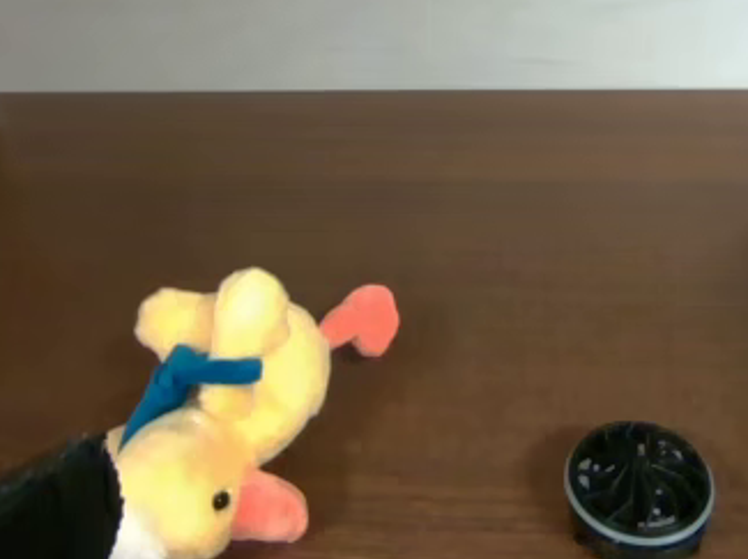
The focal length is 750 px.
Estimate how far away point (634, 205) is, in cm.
46.5
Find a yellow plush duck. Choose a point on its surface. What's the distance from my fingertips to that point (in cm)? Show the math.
Where the fingertips would meet: pixel (468, 475), depth ≈ 9.5 cm
Yellow plush duck: pixel (238, 343), depth ≈ 27.6 cm
Forward = object depth − fingertip depth = 27.6 − 9.5 = 18.1 cm
Right of the fingertips ≈ -8.7 cm
Down from the fingertips ≈ 1.5 cm
Distance = √(forward² + right² + down²) = √(18.1² + (-8.7)² + 1.5²) = 20.1 cm
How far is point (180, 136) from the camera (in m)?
0.589
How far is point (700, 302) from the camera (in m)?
0.381
